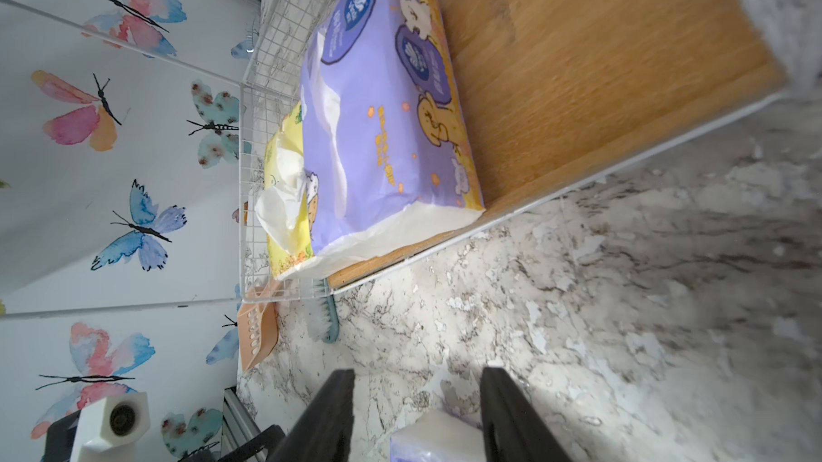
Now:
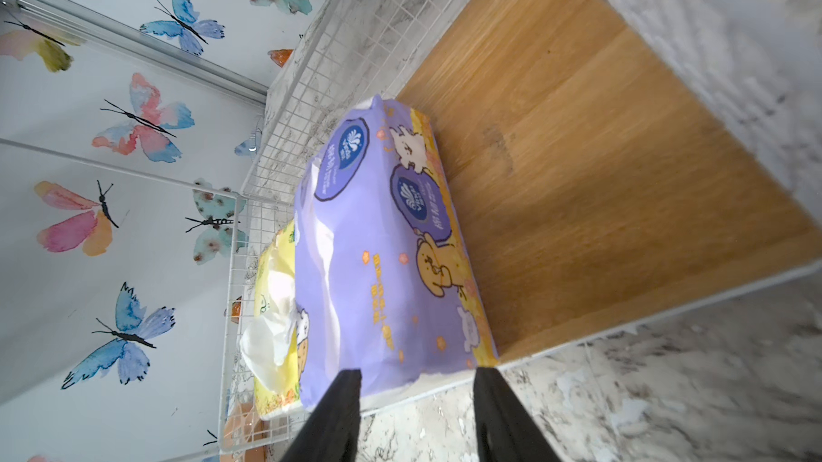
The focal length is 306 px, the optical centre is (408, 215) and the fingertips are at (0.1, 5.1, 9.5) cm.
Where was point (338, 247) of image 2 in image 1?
[344, 108]
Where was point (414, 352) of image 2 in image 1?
[412, 181]
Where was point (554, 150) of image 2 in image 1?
[557, 14]
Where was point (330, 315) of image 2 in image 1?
[337, 170]
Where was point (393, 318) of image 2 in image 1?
[394, 157]
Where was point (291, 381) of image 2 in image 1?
[302, 245]
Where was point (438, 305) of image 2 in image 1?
[435, 151]
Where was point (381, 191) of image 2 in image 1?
[386, 46]
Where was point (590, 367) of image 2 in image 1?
[562, 216]
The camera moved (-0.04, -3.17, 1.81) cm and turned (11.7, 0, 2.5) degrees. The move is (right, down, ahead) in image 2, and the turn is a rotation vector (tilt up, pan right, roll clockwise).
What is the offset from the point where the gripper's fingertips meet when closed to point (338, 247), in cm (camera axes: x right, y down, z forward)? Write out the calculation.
Same point in image 1: (344, 108)
Lens distortion: small, but non-square pixels can throw off triangulation
Depth by eye ≈ 14.8 cm
Right of the camera = (x - centre x) * depth / focal length = (338 - 408) * 14.8 / 306 = -3.4 cm
Down from the camera = (y - centre y) * depth / focal length = (247 - 215) * 14.8 / 306 = 1.5 cm
From the fingertips = (right, down, depth) - fingertips = (-3.4, 1.5, 14.8) - (0.1, 5.1, 9.5) = (-3.5, -3.6, 5.3) cm
Between the fingers? no
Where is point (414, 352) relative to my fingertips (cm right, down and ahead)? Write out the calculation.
Same point in image 1: (412, 181)
Lens distortion: small, but non-square pixels can throw off triangulation
Depth by eye ≈ 10.7 cm
Right of the camera ≈ 0.2 cm
Down from the camera ≈ 4.5 cm
From the fingertips = (right, down, depth) - fingertips = (0.2, 4.5, 10.7) - (0.1, 5.1, 9.5) = (0.1, -0.6, 1.2) cm
Between the fingers? maybe
